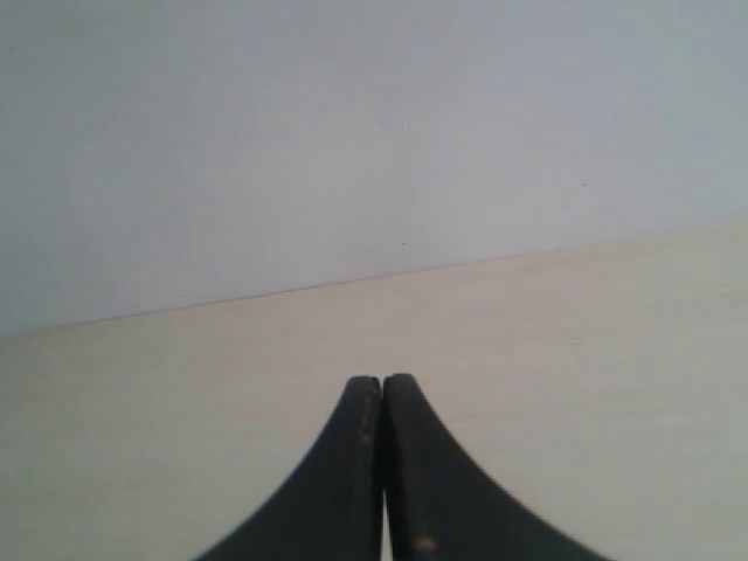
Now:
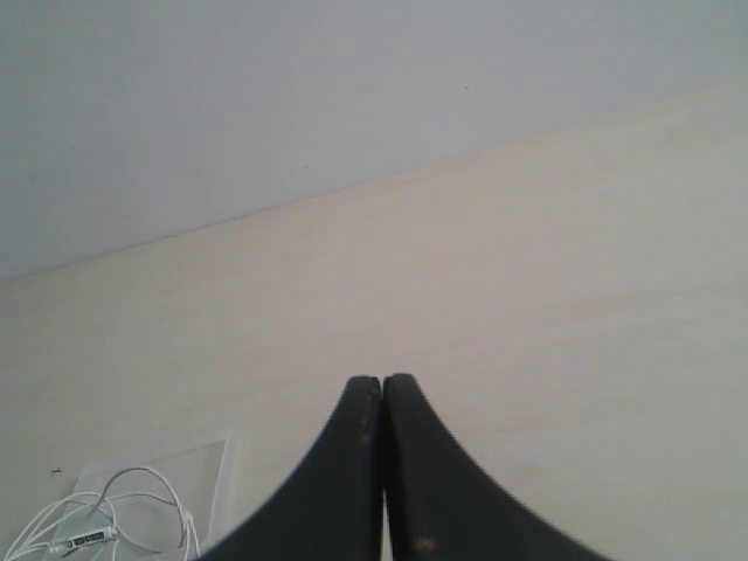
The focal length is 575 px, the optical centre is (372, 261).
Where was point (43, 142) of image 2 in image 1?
[144, 208]
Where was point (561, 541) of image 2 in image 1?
on the gripper
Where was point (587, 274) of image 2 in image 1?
[720, 464]
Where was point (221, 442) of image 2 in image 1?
out of view
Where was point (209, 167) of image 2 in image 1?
[303, 242]
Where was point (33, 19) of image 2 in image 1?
[145, 98]
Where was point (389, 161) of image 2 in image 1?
[486, 250]
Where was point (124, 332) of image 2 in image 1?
[222, 427]
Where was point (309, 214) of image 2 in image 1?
[401, 300]
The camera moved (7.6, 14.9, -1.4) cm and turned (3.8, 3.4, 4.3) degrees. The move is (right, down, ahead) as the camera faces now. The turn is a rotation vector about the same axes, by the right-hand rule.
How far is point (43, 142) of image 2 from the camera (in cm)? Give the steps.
Same point in image 1: (144, 208)
Lens distortion: small
Corrected for the turn = (144, 208) rotated by (-3.8, -3.4, -4.3) degrees = (102, 264)
Shift in y = 264 - 142 = 122 px
Pixels from centre = 264 - 261 = 3 px
Depth = (focal length * move down - pixels from centre * move ahead) / shift = (575 * 14.9 - 3 * (-1.4)) / 122 = (8567.5 - (-4.2)) / 122 = 8571.7 / 122 = 70.3 cm
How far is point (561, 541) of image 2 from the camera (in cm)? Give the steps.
Same point in image 1: it moves with the camera, so can't triangulate
Depth by eye ≈ 6.3 cm
